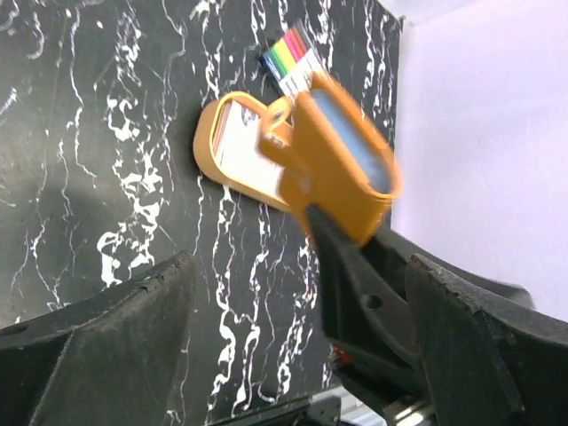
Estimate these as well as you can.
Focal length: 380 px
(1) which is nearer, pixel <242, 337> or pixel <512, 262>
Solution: pixel <242, 337>
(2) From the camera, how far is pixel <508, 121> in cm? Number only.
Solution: 65.4
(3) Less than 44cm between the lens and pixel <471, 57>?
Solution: no
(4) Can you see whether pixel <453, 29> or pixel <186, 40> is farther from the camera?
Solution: pixel <453, 29>
